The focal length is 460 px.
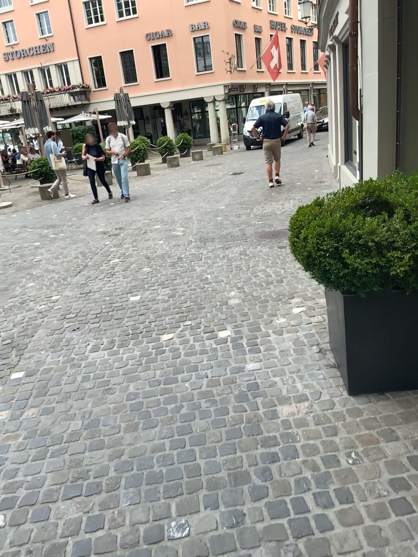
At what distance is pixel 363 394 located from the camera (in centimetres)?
255

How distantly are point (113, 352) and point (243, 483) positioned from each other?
1.76 meters

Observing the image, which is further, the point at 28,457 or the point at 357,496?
the point at 28,457

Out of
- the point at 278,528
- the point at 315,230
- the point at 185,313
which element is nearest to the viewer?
the point at 278,528

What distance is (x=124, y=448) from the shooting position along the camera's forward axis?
2.43 meters

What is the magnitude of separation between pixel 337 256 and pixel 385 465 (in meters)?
0.99

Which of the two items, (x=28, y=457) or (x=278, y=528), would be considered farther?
(x=28, y=457)

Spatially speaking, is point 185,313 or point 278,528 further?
point 185,313

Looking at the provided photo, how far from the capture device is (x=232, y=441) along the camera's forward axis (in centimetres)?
237

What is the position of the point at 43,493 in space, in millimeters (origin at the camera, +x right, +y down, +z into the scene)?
(-775, 1044, 2188)

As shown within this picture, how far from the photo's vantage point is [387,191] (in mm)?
2459

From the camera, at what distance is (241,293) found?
4383mm

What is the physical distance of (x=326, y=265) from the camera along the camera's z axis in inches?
94.0

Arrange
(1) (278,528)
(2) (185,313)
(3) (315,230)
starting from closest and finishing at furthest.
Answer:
(1) (278,528)
(3) (315,230)
(2) (185,313)

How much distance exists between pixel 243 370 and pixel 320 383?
52 cm

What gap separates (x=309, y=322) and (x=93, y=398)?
1704 millimetres

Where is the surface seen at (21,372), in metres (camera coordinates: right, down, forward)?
(-1.39, 0.74, 3.46)

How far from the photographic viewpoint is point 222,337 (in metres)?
3.57

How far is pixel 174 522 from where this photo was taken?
192cm

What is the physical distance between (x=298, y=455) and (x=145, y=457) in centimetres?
75

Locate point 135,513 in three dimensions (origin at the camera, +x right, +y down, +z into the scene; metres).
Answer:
(-0.31, 1.04, 1.99)

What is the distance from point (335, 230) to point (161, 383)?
4.91ft

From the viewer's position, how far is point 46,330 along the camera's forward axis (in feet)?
13.7
